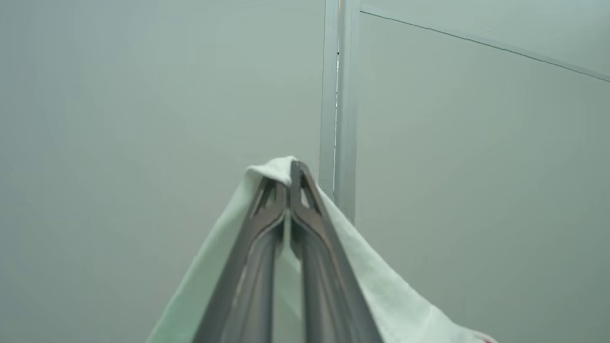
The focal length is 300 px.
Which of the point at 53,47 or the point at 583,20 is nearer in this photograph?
the point at 53,47

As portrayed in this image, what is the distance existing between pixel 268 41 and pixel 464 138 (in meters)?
0.452

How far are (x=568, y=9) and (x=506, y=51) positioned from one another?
0.264m

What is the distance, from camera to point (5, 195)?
0.326 meters

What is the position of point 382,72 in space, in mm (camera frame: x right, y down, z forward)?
(148, -190, 569)

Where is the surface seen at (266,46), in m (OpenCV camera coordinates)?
(-0.064, -0.211, 0.479)

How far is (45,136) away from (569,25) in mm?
1155

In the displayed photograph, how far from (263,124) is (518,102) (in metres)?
0.618

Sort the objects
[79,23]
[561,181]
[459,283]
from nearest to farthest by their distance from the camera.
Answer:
[79,23]
[459,283]
[561,181]

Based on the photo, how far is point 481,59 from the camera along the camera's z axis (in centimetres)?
67.4

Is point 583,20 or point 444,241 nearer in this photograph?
point 444,241

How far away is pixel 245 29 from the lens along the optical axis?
0.466 meters

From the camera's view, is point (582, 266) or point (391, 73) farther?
point (582, 266)

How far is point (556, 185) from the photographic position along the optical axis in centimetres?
74.9

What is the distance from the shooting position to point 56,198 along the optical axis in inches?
13.76

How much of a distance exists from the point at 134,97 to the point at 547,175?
89.5 cm

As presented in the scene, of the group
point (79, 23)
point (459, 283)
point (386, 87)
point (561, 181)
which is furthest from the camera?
point (561, 181)

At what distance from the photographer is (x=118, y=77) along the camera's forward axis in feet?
1.262

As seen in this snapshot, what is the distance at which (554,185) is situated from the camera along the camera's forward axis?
0.747m

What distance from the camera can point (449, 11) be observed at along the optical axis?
629 mm

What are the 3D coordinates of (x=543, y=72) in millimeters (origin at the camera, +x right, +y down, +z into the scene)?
(588, -245, 751)

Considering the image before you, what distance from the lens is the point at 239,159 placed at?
45.0 centimetres

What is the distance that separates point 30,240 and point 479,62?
87.5 cm
